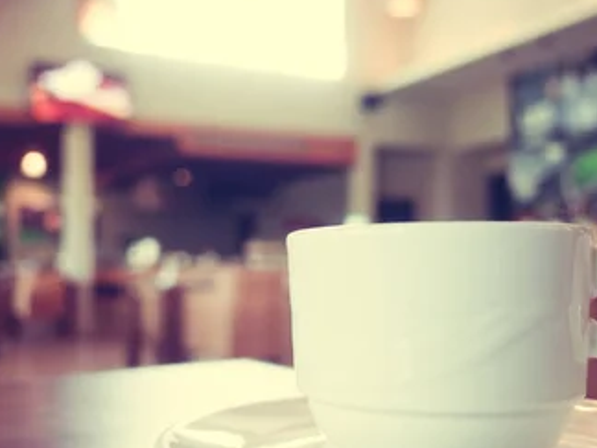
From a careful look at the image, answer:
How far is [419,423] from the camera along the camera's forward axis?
407 millimetres

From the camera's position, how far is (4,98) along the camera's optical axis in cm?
845

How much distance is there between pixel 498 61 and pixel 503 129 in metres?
1.46

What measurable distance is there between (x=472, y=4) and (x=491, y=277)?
30.5 ft

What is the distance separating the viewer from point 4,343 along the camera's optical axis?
8239 mm

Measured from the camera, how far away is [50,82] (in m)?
8.49

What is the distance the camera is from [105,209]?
13.1 m

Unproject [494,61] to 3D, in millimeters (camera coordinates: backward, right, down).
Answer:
(-8345, 1984, -1637)

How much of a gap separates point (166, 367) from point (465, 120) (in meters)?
9.67

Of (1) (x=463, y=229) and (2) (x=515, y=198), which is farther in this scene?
(2) (x=515, y=198)

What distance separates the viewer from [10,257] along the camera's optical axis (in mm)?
11927

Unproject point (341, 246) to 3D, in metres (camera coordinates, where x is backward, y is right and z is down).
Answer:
(-0.44, 0.02, 0.01)

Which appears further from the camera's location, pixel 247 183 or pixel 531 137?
pixel 247 183

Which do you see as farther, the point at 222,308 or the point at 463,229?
the point at 222,308

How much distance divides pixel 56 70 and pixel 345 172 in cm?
407

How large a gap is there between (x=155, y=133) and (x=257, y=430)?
29.2 feet

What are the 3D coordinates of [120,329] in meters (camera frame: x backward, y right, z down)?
(-9.12, -2.01, 1.19)

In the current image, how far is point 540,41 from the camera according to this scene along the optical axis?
7.43 meters

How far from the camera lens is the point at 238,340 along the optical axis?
15.0 feet

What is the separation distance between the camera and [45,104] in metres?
8.44

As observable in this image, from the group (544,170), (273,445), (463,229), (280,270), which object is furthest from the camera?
(544,170)

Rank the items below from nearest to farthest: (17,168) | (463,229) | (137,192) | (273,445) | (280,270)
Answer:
1. (463,229)
2. (273,445)
3. (280,270)
4. (17,168)
5. (137,192)

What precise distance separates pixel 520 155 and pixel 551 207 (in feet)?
2.51
